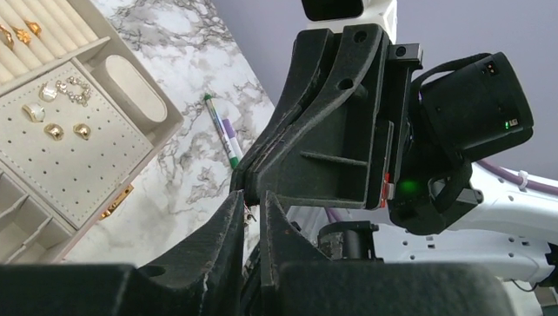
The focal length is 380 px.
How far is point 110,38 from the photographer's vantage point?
335 millimetres

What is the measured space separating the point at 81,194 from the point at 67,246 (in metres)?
0.04

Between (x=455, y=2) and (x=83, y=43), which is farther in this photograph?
(x=455, y=2)

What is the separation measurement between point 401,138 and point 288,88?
70 millimetres

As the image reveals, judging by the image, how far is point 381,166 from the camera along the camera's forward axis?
0.669ft

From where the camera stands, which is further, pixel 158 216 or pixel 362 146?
pixel 158 216

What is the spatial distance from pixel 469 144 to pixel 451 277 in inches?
10.20

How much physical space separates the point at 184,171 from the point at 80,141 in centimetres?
19.6

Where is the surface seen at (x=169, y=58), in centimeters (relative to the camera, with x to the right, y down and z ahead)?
(-15.4, -13.9, 51.9)

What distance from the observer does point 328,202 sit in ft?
0.61

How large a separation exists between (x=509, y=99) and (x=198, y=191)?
0.35m

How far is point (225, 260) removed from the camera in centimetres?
8.2

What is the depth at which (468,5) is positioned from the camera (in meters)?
0.58

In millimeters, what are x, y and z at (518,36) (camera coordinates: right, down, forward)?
(371, -190, 584)

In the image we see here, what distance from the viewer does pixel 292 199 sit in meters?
0.17

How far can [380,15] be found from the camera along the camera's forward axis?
0.762ft

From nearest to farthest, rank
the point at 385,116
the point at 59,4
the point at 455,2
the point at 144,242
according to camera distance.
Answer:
the point at 385,116
the point at 59,4
the point at 144,242
the point at 455,2

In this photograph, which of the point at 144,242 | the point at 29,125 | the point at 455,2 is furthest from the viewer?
the point at 455,2

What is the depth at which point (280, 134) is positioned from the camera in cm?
17.1

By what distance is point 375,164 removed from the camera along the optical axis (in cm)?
20.5

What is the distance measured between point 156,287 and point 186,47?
0.57m

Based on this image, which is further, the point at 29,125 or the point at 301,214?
the point at 301,214

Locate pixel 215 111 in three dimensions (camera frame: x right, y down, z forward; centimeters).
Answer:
(-9.3, -6.9, 55.2)
